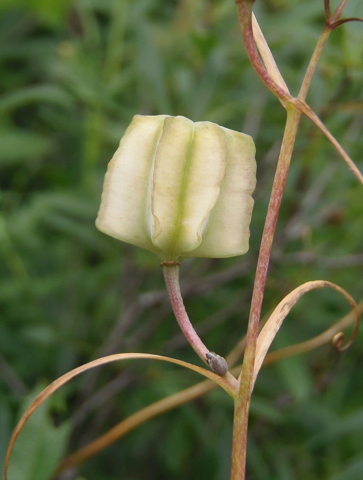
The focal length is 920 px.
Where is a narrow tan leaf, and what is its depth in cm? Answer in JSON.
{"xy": [284, 311], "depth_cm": 12.9}
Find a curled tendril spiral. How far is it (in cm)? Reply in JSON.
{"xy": [341, 338], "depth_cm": 14.9}
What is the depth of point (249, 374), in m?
0.122
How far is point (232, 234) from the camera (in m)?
0.131
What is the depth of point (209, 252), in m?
0.133
